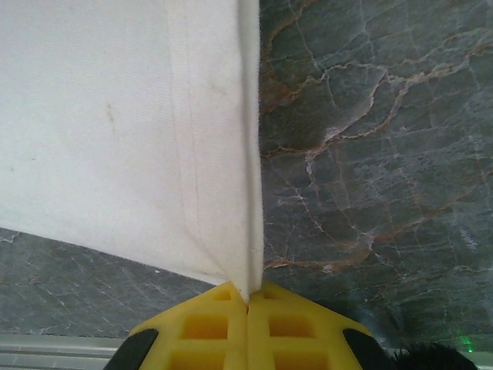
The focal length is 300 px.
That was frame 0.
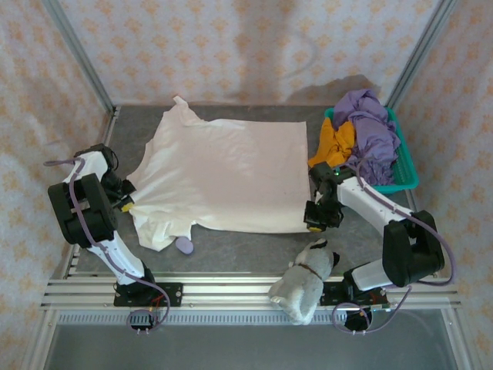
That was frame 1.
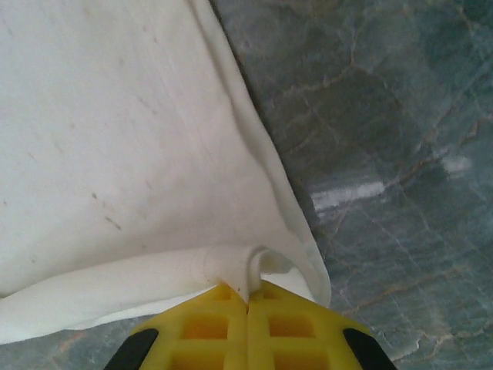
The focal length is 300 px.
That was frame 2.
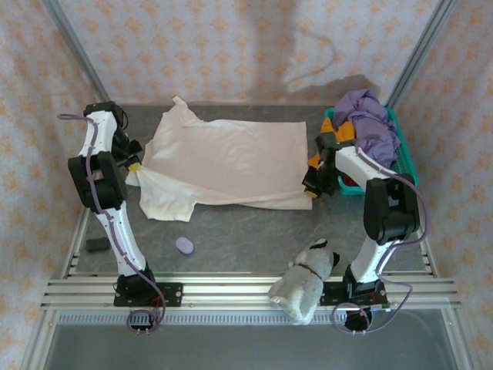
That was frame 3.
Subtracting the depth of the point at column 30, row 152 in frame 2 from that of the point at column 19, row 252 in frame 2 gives 3.7 centimeters.
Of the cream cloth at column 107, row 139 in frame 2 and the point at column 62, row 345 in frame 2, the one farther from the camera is the point at column 62, row 345 in frame 2.
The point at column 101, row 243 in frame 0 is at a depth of 16.1 centimeters.
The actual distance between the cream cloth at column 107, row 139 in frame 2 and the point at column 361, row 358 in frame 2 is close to 11.8 centimeters.
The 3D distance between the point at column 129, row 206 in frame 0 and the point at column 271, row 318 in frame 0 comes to 9.8 centimeters.
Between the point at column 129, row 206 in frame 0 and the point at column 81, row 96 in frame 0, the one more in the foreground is the point at column 81, row 96 in frame 0.
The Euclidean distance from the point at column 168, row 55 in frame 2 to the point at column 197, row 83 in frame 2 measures 1.3 centimeters.
